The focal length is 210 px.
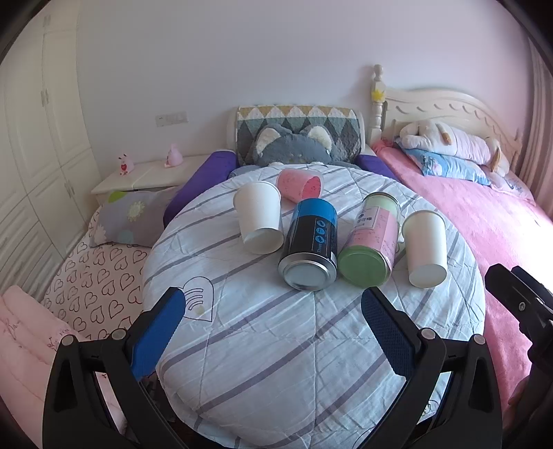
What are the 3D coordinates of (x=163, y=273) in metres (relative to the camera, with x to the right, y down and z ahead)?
(-0.148, 0.063, 0.262)

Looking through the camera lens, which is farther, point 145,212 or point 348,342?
point 145,212

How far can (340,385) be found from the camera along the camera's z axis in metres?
0.15

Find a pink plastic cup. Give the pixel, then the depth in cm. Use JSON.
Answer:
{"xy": [300, 184], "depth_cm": 34.7}

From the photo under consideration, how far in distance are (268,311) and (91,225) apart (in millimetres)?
1489

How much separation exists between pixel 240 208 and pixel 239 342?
17.9 centimetres

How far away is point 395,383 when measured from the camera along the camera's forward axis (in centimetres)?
13.7

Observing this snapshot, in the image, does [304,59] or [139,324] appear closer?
[139,324]

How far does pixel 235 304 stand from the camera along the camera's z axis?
22.7 centimetres

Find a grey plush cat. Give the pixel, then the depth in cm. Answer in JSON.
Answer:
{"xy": [294, 149], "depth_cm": 93.3}

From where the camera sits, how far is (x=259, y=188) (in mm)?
302

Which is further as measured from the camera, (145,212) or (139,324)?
(145,212)

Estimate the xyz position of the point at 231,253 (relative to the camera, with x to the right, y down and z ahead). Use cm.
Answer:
(-5.7, 3.6, 29.2)

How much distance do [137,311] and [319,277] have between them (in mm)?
767

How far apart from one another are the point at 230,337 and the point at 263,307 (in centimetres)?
5.0

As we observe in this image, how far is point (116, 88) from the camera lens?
100.7 centimetres

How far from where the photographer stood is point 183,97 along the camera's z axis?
1096 mm

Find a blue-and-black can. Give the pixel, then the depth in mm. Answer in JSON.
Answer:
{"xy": [309, 244], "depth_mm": 219}

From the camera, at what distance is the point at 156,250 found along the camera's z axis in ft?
0.99

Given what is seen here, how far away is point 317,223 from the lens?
243 millimetres

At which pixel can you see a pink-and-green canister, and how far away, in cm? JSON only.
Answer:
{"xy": [372, 238], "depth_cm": 21.6}
